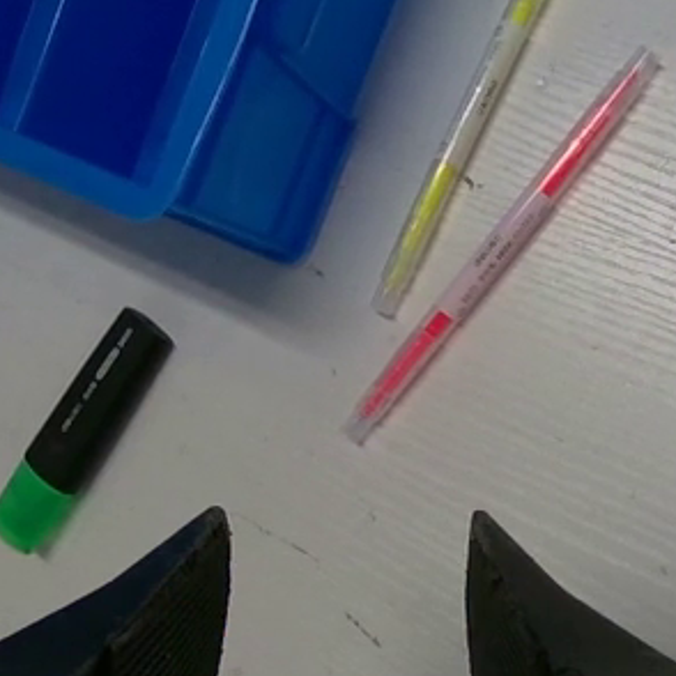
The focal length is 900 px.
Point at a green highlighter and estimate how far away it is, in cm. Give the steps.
Pixel: (79, 433)
Opposite edges: (10, 543), (149, 320)
Apparent size = √((149 − 10)² + (543 − 320)²) = 263 px
Physical size ≈ 10.5 cm
Depth = focal length × physical size ÷ apparent size = 900 × 10.5 ÷ 263 = 35.9 cm
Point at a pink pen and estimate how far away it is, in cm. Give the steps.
Pixel: (610, 106)
Opposite edges: (352, 438), (652, 56)
Apparent size = √((652 − 352)² + (438 − 56)²) = 486 px
Physical size ≈ 15.3 cm
Depth = focal length × physical size ÷ apparent size = 900 × 15.3 ÷ 486 = 28.3 cm
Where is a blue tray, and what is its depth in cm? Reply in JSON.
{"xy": [141, 35], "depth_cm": 32.3}
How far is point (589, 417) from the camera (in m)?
0.278
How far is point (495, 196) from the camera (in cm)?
29.3
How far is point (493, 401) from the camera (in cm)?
29.1
